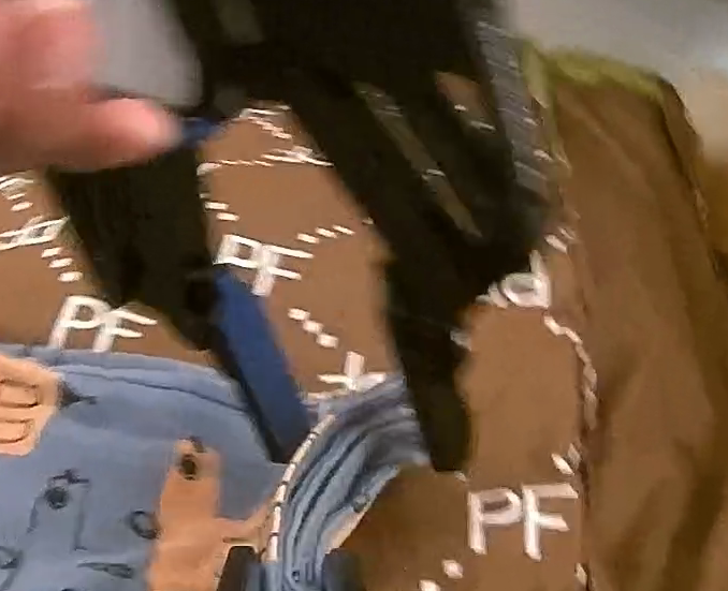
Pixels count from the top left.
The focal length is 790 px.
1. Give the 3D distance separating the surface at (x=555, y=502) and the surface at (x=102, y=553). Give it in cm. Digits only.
13.9
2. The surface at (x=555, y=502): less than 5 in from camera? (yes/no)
no
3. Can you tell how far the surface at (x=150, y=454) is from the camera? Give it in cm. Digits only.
24.9
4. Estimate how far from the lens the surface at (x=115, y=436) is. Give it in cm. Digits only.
25.2
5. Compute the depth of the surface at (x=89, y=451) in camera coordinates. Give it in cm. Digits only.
24.6
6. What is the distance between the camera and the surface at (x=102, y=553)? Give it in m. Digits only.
0.213
